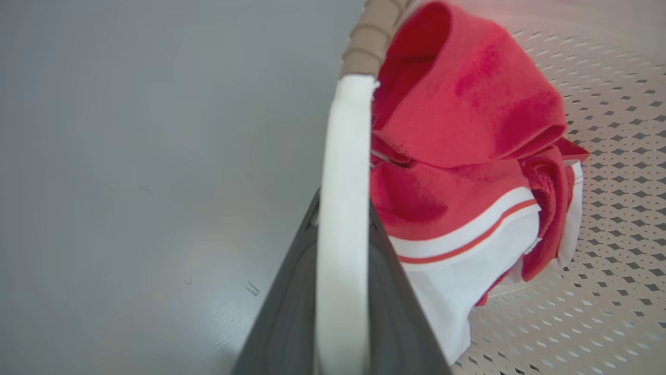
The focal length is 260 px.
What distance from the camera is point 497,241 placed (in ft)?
0.45

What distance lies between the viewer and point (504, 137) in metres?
0.13

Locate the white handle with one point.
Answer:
(343, 155)

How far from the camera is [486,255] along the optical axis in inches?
5.33

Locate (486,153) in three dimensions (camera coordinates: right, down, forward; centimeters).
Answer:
(8.4, -1.4, 13.6)

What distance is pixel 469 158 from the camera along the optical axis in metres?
0.13

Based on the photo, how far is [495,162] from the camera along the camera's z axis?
142 millimetres

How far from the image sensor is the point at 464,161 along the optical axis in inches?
5.26

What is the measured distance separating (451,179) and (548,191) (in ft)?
0.31

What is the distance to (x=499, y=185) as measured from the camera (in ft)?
0.45

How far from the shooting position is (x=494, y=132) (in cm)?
13.2

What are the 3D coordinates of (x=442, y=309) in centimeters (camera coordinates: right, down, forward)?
(5.9, 7.1, 13.4)
